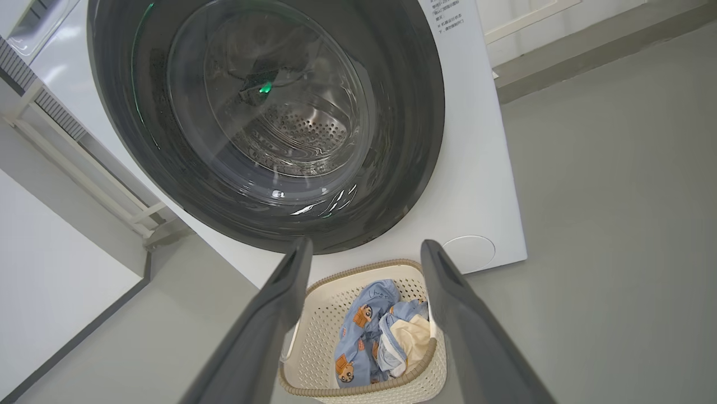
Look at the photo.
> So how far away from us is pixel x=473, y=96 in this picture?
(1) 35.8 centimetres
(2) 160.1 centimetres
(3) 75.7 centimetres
1
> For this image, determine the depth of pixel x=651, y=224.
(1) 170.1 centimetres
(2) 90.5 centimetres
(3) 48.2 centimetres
3
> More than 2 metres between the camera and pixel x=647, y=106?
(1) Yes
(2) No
2
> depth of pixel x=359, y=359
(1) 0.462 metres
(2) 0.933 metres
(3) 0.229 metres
1
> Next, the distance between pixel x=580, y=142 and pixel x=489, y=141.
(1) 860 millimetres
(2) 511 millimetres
2
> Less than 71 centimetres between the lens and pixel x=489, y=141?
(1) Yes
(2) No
1
